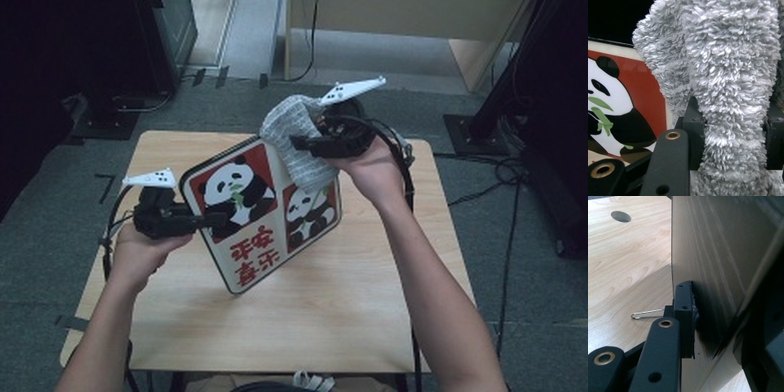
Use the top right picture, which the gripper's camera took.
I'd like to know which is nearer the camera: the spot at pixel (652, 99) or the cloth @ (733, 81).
The cloth @ (733, 81) is closest.
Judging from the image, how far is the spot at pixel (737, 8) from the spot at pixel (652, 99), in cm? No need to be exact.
roughly 11 cm
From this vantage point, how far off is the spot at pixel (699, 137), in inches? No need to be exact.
Its depth is about 3 in.
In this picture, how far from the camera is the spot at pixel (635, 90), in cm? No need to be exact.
16 cm, roughly.
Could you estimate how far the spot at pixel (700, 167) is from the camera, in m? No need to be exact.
0.08 m or so.
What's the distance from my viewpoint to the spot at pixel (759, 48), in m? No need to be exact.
That's 0.07 m.
